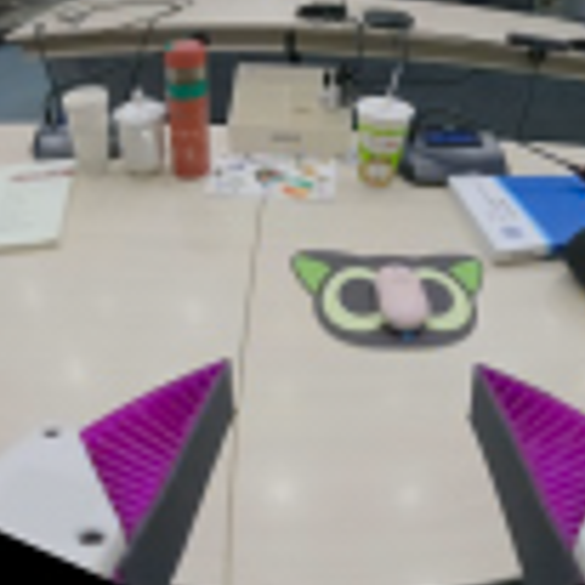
Query: Which one is more in the foreground, the point at (19, 127) or the point at (150, 190)?
Result: Of the point at (150, 190) and the point at (19, 127), the one nearer the lens is the point at (150, 190).
Query: Which one is more in the foreground, the point at (383, 161) or the point at (536, 354)?
Result: Of the point at (536, 354) and the point at (383, 161), the one nearer the lens is the point at (536, 354).
Query: Which one is more in the foreground, the point at (423, 428) or the point at (144, 207)?
Result: Of the point at (144, 207) and the point at (423, 428), the one nearer the lens is the point at (423, 428).
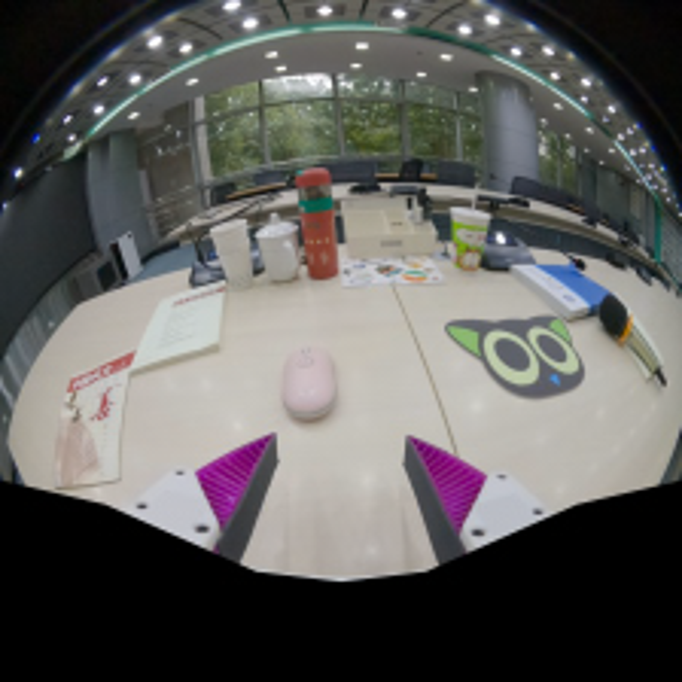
Query: Which one is more in the foreground, the point at (281, 427) or the point at (519, 248)?
Result: Of the point at (519, 248) and the point at (281, 427), the one nearer the lens is the point at (281, 427).
Query: Which one is more in the foreground, the point at (394, 223) or the point at (351, 147)?
Result: Of the point at (351, 147) and the point at (394, 223), the one nearer the lens is the point at (394, 223).
Query: Which one is more in the foreground, the point at (555, 415) or the point at (184, 172)?
Result: Of the point at (184, 172) and the point at (555, 415), the one nearer the lens is the point at (555, 415).
